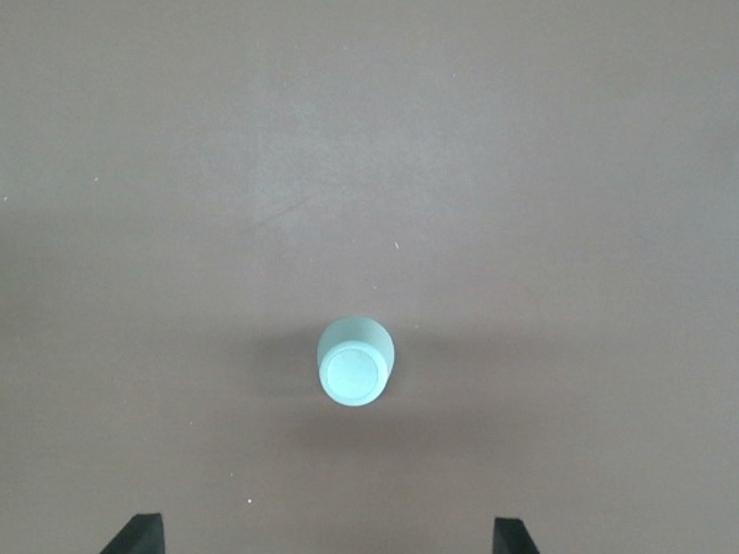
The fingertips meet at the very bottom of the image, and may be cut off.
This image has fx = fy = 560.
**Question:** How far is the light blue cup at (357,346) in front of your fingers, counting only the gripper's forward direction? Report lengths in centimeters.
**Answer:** roughly 29.8 centimeters

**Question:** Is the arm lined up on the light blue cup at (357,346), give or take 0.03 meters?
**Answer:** yes

